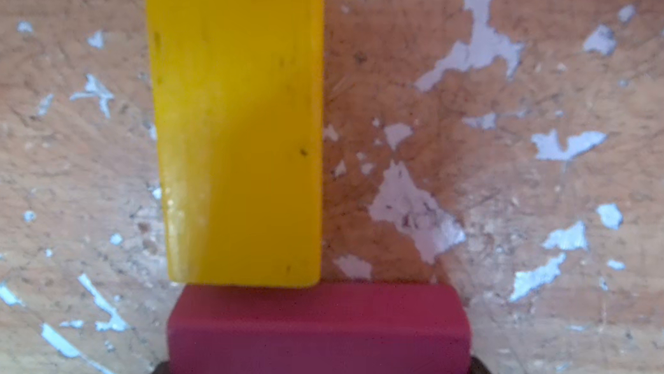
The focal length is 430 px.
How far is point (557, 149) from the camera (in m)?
0.09
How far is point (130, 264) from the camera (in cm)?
9.9
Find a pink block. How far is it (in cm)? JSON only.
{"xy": [334, 364], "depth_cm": 8.4}
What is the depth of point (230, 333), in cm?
8.3
